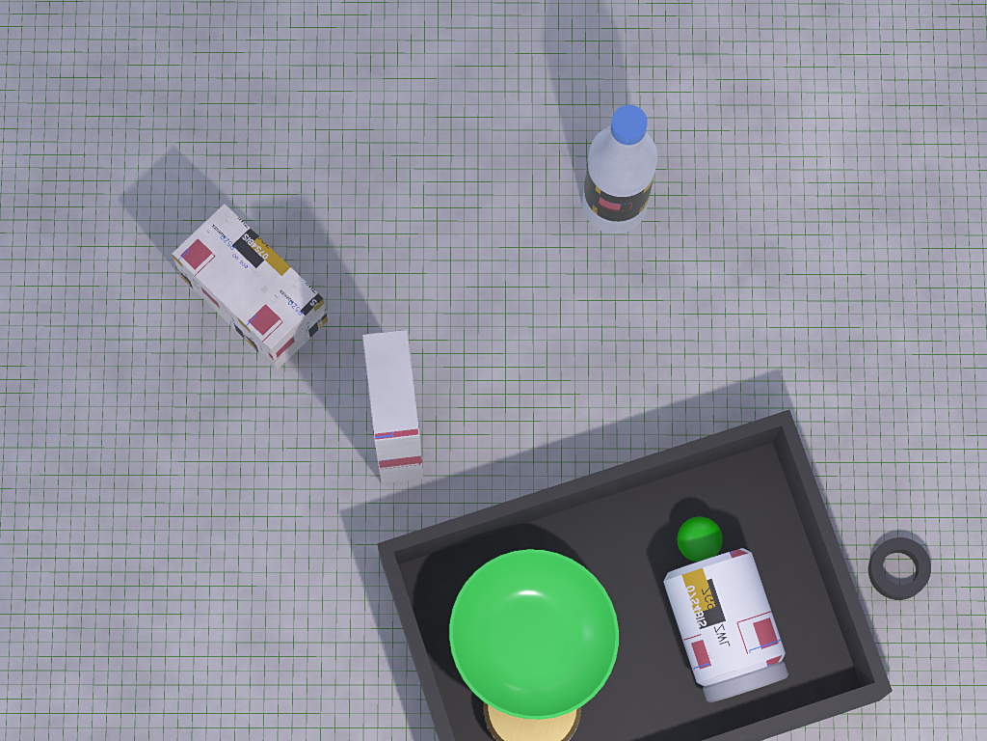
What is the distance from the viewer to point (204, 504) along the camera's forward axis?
2.405 m

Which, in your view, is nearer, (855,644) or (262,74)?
(855,644)

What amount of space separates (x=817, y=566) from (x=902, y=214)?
34.0cm

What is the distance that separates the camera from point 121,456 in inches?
95.06

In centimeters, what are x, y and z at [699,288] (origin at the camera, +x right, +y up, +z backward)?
(18.8, 7.5, -245.7)

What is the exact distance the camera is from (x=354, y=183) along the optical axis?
97.50 inches

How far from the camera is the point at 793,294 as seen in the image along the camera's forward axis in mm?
2456

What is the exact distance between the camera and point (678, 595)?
7.545ft

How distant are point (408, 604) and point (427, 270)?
328 mm

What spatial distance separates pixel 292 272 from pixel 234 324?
84mm

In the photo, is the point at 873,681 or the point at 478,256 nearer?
the point at 873,681

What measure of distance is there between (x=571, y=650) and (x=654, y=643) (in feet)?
0.279

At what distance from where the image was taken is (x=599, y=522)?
2.402 meters

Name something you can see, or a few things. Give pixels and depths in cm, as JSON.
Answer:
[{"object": "bottle", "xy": [620, 173], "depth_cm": 231.5}, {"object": "bowl", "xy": [534, 634], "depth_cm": 233.7}]

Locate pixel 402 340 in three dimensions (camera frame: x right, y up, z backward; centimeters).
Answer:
(-7.6, 2.5, -225.0)

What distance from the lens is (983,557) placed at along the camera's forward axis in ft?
7.878

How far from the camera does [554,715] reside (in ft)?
7.512
